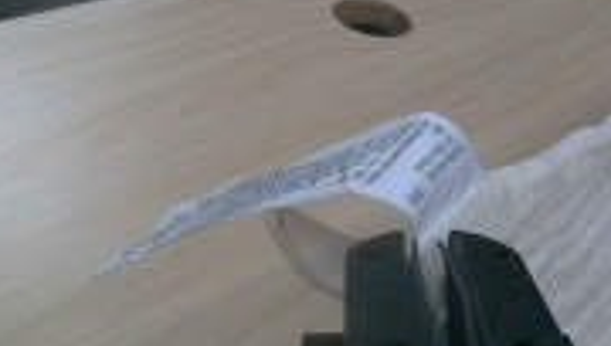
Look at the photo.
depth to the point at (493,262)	10 centimetres
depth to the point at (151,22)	41 centimetres
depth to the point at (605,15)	51 centimetres
